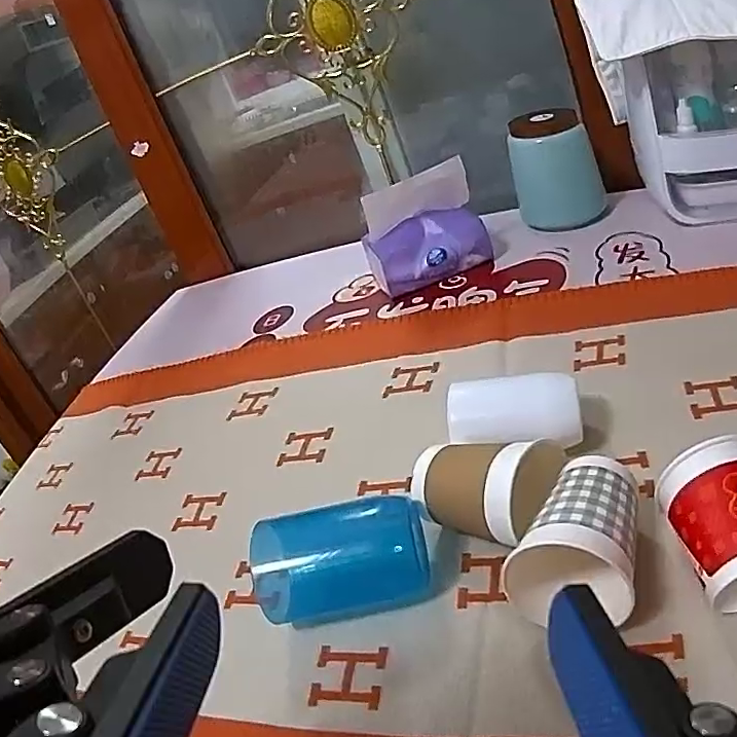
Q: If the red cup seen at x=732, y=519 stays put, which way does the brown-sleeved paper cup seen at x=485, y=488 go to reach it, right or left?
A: right
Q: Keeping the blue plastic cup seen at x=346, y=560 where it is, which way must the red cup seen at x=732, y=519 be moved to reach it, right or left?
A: left
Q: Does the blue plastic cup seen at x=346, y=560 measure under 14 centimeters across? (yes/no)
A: yes
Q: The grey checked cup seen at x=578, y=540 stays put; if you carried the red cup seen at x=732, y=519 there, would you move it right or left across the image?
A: left
